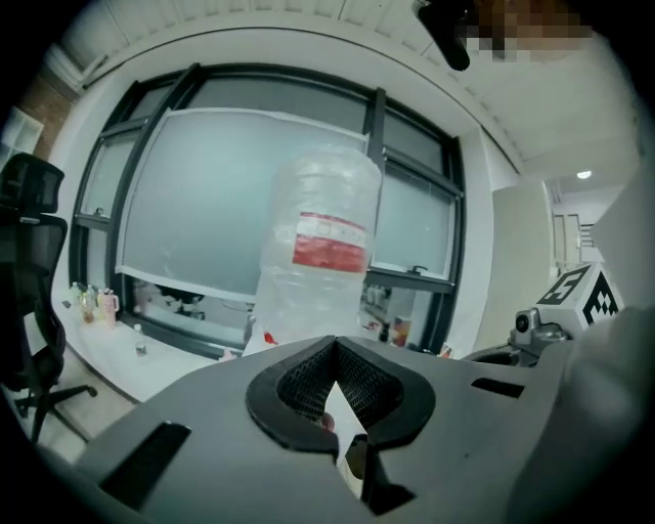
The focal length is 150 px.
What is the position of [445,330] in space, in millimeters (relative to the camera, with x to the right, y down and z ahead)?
(938, 569, 1035)

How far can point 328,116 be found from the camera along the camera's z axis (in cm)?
91.2

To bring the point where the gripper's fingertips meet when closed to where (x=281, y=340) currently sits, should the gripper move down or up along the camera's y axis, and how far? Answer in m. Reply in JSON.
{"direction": "down", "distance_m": 0.112}

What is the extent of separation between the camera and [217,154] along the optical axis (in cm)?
71.4

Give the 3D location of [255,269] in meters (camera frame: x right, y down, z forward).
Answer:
(-0.421, 0.051, 0.816)

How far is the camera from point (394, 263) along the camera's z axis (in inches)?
38.77

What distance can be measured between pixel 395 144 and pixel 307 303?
55.90 inches

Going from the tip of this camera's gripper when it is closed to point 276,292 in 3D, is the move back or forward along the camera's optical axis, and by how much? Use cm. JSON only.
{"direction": "forward", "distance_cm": 16.6}

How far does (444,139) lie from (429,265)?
1.342 metres

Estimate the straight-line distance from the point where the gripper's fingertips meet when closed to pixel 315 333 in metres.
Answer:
0.217

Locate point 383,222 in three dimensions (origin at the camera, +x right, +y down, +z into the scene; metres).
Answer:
(0.338, -0.245, 0.955)

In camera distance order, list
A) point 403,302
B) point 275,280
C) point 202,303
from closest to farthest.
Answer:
point 275,280 → point 202,303 → point 403,302

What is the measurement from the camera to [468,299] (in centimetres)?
93.0

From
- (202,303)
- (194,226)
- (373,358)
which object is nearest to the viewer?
(373,358)

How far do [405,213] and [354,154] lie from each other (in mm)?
854

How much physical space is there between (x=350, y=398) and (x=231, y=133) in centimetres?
127.7

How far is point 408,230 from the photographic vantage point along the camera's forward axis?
1.004 metres

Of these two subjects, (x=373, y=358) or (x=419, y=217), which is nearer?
(x=373, y=358)

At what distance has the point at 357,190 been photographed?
0.297 meters

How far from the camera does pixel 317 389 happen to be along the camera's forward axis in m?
0.078

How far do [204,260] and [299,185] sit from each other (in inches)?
32.56

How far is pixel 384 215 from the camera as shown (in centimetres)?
95.5

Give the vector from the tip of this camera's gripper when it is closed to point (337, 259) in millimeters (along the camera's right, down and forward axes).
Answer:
(4, -55, 177)

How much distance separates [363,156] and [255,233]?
70.5 centimetres

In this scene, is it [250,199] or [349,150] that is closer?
[349,150]

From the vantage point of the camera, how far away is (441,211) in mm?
1079

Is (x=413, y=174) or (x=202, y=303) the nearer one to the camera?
(x=202, y=303)
